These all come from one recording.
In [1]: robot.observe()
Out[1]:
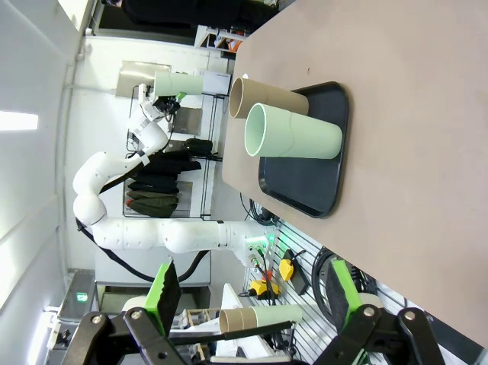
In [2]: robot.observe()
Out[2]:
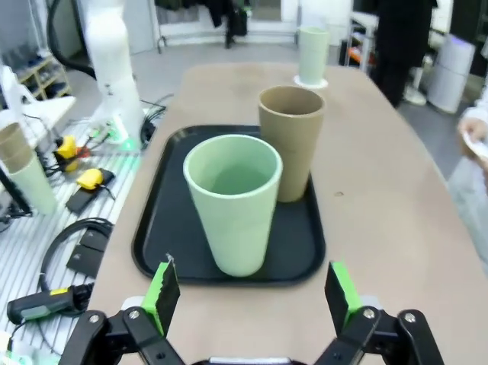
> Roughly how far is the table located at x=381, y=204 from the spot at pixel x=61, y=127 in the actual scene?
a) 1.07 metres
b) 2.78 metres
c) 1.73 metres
a) 1.07 metres
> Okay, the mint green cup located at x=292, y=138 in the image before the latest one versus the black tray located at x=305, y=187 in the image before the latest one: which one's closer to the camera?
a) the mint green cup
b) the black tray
a) the mint green cup
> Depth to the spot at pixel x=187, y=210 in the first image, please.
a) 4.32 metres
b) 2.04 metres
a) 4.32 metres
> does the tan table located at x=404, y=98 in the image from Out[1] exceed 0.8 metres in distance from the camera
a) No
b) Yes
a) No
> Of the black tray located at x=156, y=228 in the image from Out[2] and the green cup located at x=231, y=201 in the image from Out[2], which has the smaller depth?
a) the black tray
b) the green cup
b) the green cup
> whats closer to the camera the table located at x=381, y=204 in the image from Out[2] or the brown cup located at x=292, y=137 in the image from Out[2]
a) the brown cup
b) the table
a) the brown cup
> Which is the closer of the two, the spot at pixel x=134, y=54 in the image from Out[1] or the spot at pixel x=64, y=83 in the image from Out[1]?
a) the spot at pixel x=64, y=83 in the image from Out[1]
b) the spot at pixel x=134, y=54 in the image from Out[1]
a) the spot at pixel x=64, y=83 in the image from Out[1]
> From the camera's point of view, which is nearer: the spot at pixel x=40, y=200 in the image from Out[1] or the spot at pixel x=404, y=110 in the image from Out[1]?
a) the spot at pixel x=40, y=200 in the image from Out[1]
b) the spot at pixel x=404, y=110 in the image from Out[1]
b) the spot at pixel x=404, y=110 in the image from Out[1]
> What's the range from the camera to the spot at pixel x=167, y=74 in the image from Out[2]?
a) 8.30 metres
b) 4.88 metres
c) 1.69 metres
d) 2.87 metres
d) 2.87 metres
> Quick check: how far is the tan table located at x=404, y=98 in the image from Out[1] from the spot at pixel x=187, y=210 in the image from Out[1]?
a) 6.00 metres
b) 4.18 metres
b) 4.18 metres
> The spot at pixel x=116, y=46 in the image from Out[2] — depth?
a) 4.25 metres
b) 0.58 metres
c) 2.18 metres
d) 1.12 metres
b) 0.58 metres
